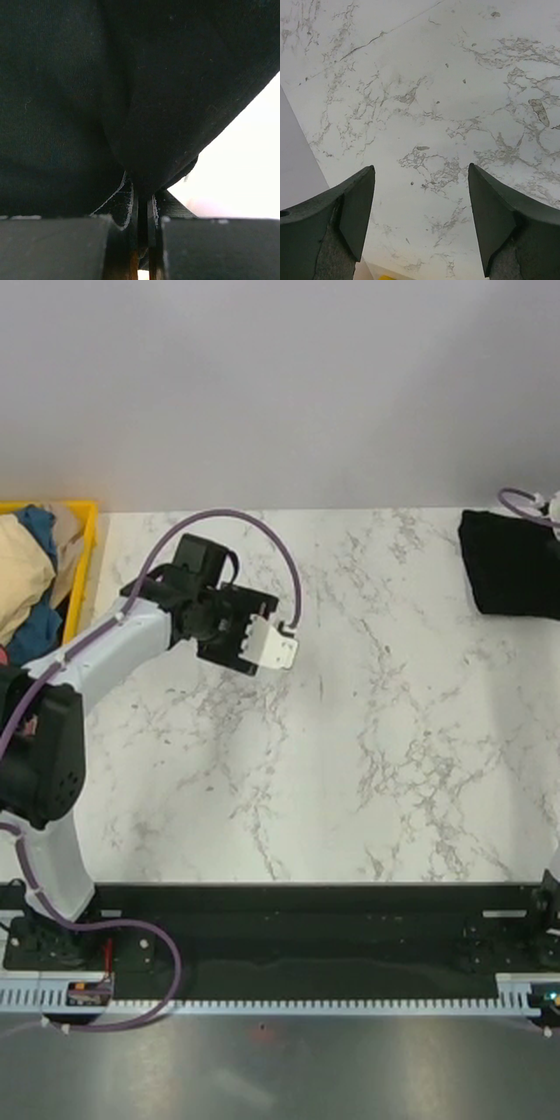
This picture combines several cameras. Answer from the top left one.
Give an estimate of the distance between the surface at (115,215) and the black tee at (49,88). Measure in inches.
3.2 inches.
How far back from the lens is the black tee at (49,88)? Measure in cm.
12.3 centimetres.
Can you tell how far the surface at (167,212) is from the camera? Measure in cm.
7.7 centimetres.
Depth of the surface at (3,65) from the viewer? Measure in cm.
11.5 centimetres.
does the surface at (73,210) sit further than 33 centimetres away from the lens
No.
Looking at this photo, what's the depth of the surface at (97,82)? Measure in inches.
4.9 inches.
